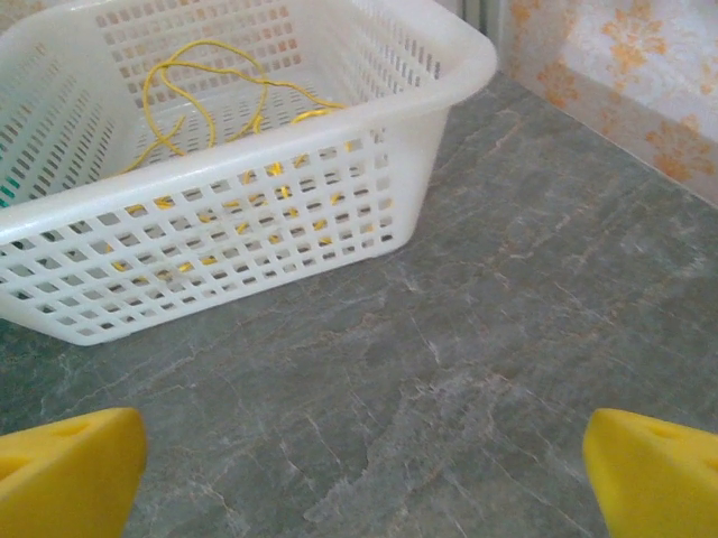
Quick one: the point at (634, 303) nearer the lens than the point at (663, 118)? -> Yes.
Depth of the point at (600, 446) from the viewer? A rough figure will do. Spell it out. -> Nine centimetres.
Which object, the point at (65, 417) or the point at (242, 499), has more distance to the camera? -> The point at (65, 417).
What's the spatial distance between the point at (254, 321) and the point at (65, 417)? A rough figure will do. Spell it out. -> Ten centimetres.
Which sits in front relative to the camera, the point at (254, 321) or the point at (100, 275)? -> The point at (100, 275).
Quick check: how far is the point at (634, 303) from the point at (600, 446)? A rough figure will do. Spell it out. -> Fourteen centimetres.
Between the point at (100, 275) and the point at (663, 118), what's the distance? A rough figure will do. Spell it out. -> Thirty-eight centimetres.
